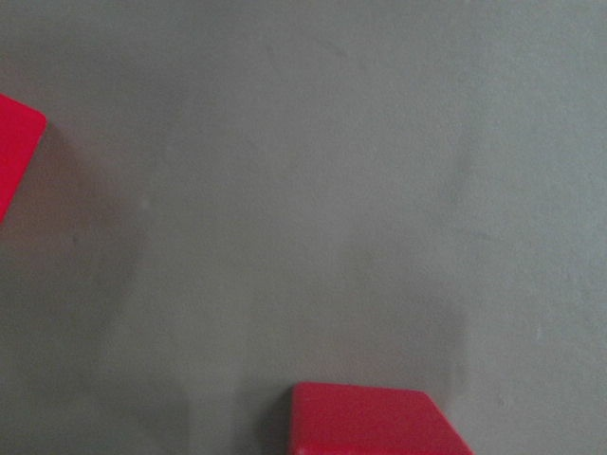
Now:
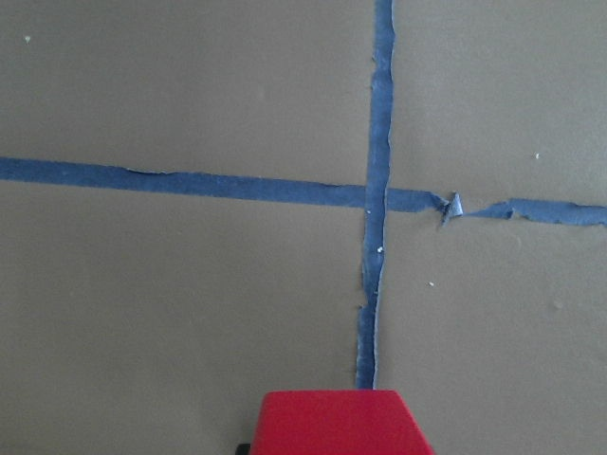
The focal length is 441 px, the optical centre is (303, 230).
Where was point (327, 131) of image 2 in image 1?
out of view
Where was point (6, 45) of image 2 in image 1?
out of view
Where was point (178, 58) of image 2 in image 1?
out of view
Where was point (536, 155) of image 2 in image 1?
out of view
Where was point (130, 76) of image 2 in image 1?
out of view
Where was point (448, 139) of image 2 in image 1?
out of view
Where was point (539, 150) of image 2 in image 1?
out of view
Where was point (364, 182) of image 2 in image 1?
out of view
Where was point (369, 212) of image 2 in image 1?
out of view
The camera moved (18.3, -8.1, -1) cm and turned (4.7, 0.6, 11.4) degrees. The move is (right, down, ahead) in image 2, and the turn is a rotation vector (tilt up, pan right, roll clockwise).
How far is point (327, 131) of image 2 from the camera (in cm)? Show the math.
Match in image 1: out of view, so can't triangulate
Depth ~ 19.4 cm
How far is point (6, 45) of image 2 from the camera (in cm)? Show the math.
Match in image 1: out of view, so can't triangulate
Depth ~ 19.4 cm
